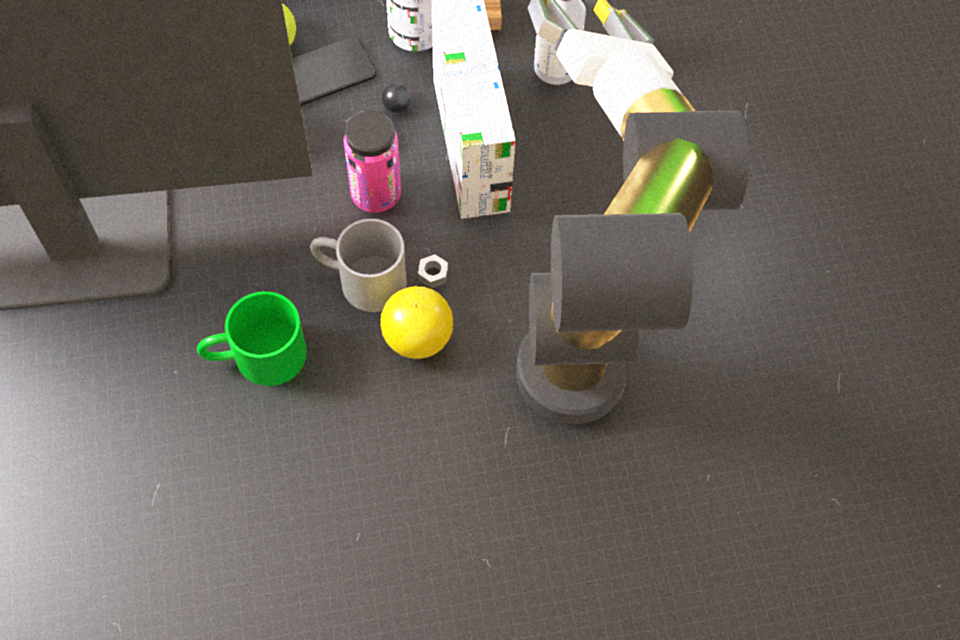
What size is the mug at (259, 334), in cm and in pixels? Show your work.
Real size ≈ 9.9 cm
Edges: (226, 318), (305, 357)
Size in the image = √((305 - 226)² + (357 - 318)²) = 88 px
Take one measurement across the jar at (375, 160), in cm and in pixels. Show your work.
Real size ≈ 5.9 cm
Edges: (347, 163), (398, 159)
Size in the image = √((398 - 347)² + (163 - 159)²) = 51 px
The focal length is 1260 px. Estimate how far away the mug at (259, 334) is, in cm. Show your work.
Depth = focal length · real size / size in the image = 1260 · 9.9 / 88 = 141.8 cm
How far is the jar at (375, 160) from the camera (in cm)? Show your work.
Depth = focal length · real size / size in the image = 1260 · 5.9 / 51 = 145.8 cm
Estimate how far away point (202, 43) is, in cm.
121.9
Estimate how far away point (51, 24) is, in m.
1.169
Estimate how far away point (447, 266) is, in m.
1.504
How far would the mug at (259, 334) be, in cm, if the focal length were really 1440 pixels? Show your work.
Depth = focal length · real size / size in the image = 1440 · 9.9 / 88 = 162.0 cm
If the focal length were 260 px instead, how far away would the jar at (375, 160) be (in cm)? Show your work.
Depth = focal length · real size / size in the image = 260 · 5.9 / 51 = 30.1 cm
